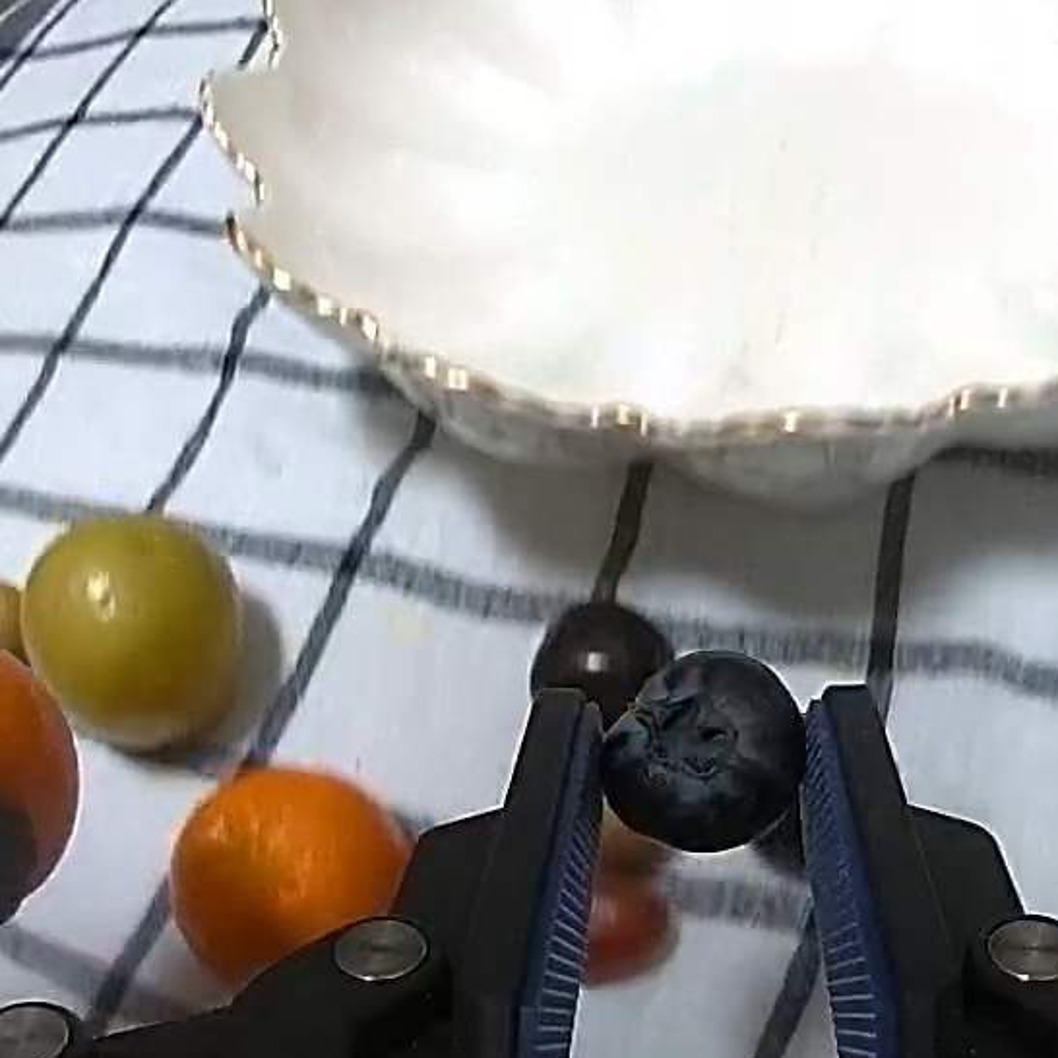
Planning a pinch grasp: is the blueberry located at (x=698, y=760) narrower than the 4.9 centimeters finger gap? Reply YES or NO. YES.
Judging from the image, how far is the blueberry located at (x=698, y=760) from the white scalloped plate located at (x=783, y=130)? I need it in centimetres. ~24.5 centimeters.
